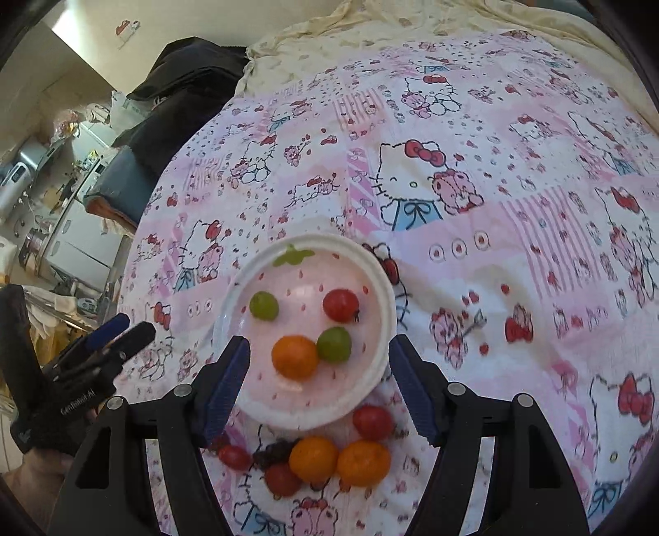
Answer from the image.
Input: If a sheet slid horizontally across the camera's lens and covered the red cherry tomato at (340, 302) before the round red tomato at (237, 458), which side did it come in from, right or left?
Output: right
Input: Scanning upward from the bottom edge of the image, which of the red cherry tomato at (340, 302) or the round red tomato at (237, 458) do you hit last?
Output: the red cherry tomato
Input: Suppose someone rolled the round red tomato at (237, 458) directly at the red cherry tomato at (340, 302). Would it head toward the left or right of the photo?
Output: right
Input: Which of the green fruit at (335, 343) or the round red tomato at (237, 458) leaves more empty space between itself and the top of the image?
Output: the round red tomato
